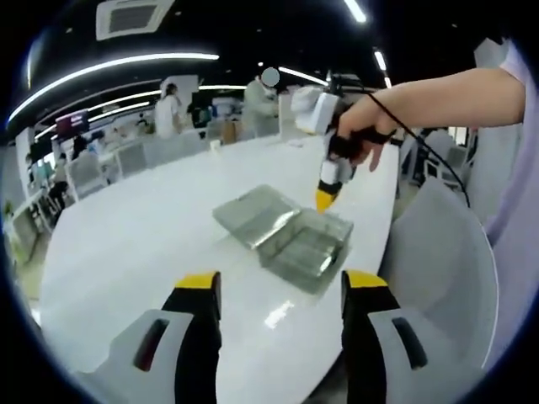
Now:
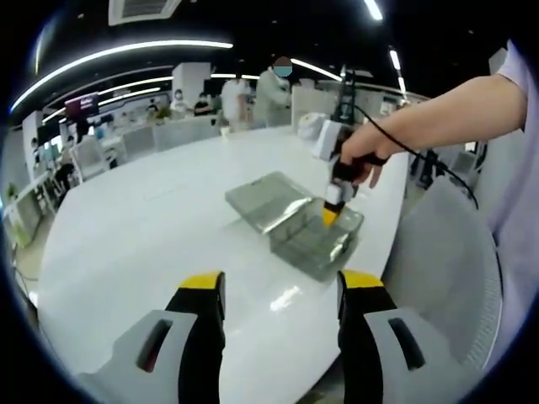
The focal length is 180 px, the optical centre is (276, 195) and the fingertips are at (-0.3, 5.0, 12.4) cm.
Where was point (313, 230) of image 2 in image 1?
[303, 241]
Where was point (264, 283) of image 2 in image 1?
[256, 297]
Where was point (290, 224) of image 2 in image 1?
[279, 237]
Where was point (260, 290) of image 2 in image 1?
[252, 304]
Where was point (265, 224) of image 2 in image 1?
[254, 239]
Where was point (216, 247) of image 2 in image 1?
[207, 264]
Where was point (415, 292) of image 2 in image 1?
[411, 298]
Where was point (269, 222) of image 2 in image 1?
[258, 237]
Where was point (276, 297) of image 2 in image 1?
[269, 311]
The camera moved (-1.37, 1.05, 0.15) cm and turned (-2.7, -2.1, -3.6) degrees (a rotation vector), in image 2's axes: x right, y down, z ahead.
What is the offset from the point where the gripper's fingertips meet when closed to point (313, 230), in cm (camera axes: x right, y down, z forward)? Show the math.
Match in image 1: (303, 241)
Lens distortion: small
Without the rotation = (303, 241) rotated by (2.7, 2.1, 3.6) degrees = (307, 234)
Disparity in x = 307 - 313 = -6 px, too small to triangulate
Depth by eye ≈ 36.3 cm
Right of the camera ≈ 7.7 cm
Down from the camera ≈ 7.2 cm
From the fingertips = (right, down, depth) - fingertips = (7.7, 7.2, 36.3) - (-0.3, 5.0, 12.4) = (8.0, 2.2, 23.9) cm
Between the fingers? no
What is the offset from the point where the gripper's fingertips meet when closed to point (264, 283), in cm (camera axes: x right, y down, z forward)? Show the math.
Match in image 1: (256, 297)
Lens distortion: too large to triangulate
Depth by eye ≈ 25.2 cm
Right of the camera ≈ -1.9 cm
Down from the camera ≈ 13.4 cm
From the fingertips = (right, down, depth) - fingertips = (-1.9, 13.4, 25.2) - (-0.3, 5.0, 12.4) = (-1.6, 8.4, 12.8) cm
Between the fingers? no
